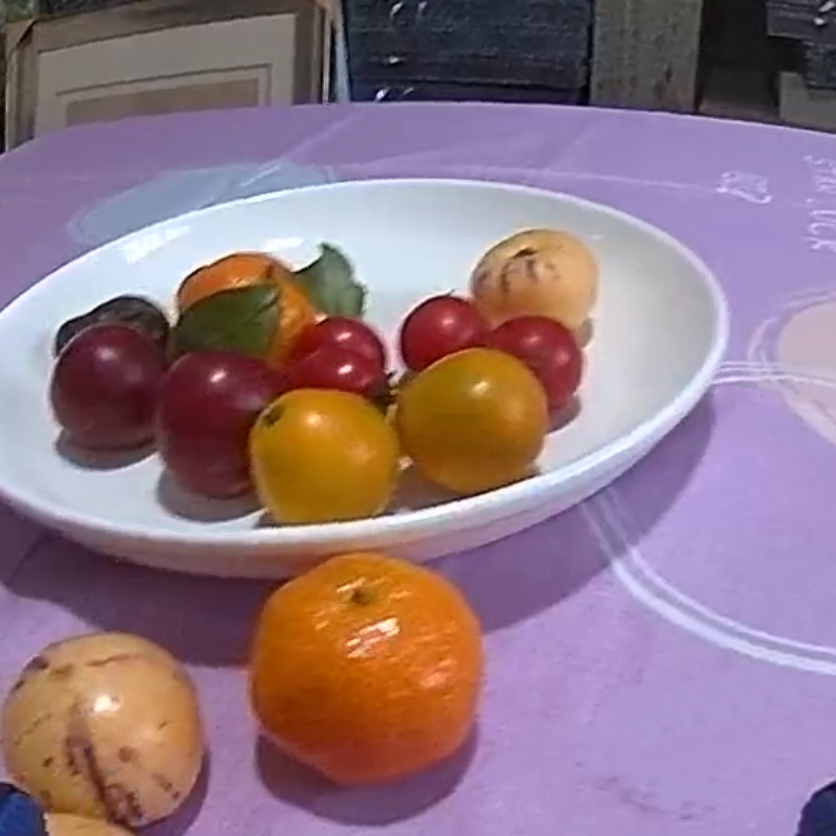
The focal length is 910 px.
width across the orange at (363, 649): 4.5 centimeters
